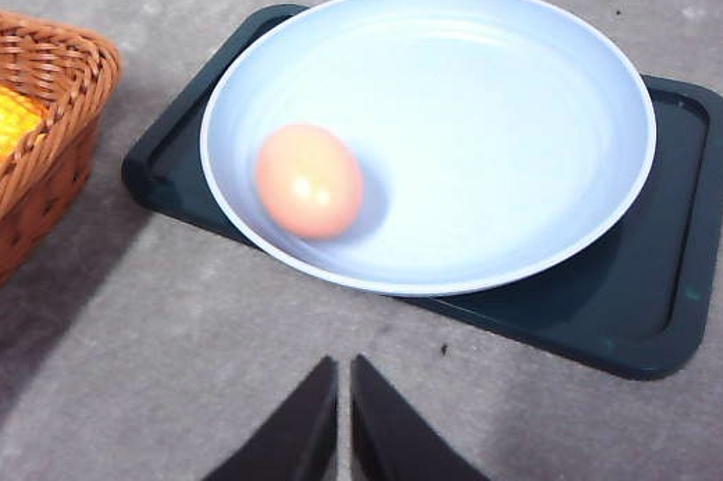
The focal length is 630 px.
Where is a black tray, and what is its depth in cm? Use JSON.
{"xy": [622, 307], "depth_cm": 24.4}
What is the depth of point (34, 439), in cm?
23.7
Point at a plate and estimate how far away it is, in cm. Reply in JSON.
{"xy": [494, 121], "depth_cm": 30.4}
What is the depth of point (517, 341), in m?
0.245
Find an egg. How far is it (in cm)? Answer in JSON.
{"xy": [309, 180], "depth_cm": 24.8}
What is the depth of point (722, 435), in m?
0.217
